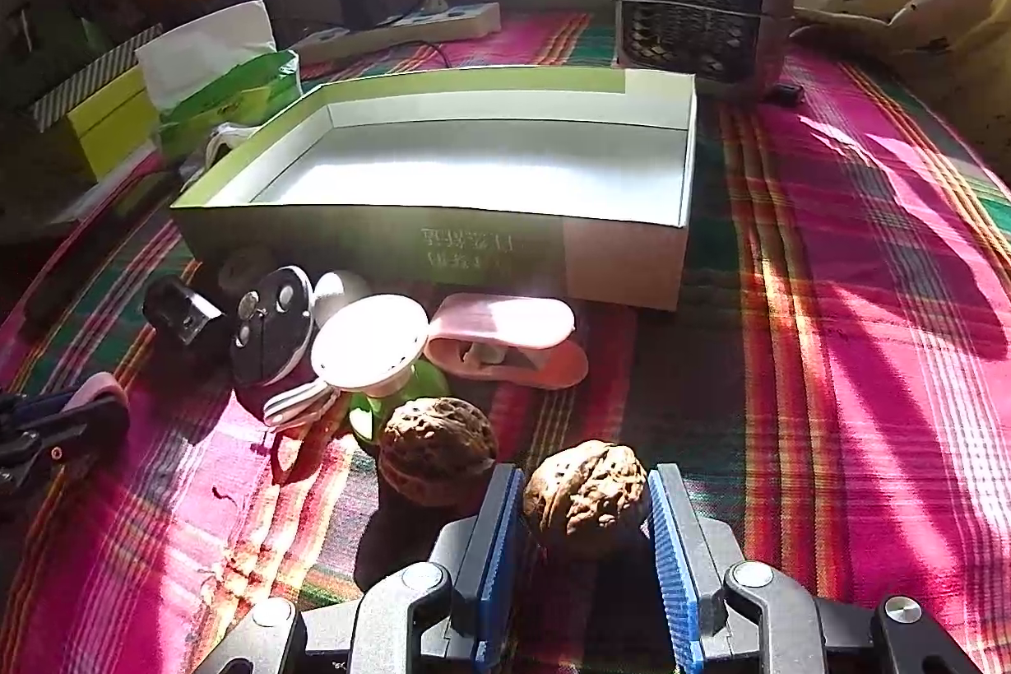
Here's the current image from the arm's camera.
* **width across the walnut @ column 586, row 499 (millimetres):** 29
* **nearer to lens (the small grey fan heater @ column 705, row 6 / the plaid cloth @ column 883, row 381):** plaid cloth
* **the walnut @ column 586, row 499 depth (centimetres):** 10.5
